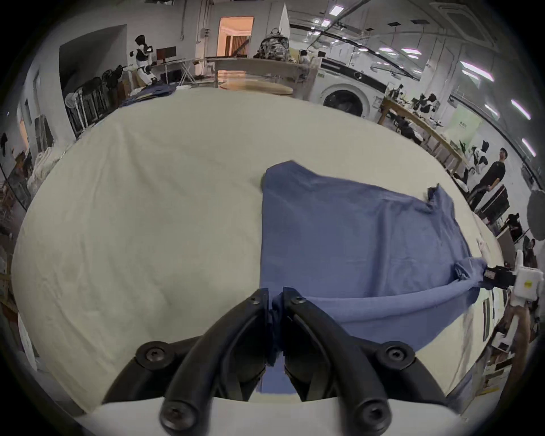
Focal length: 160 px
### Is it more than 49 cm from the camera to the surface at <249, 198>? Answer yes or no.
no

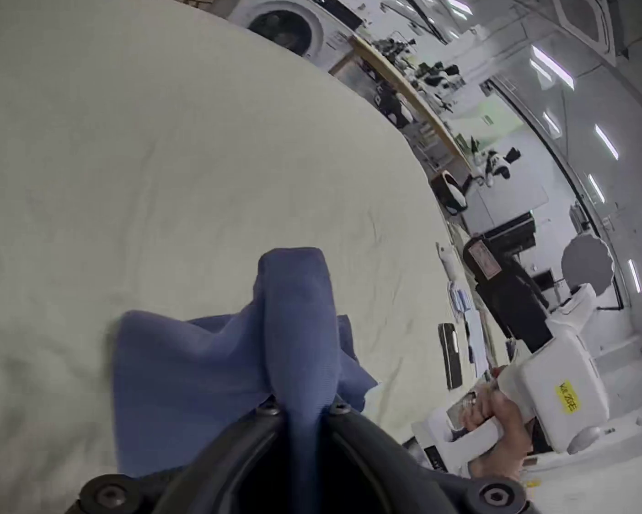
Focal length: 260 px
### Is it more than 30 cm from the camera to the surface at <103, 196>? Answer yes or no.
no

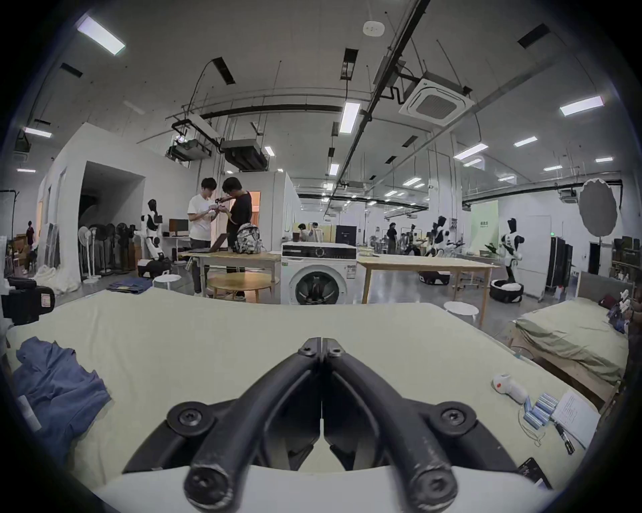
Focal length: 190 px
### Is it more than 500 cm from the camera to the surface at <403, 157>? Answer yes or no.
yes

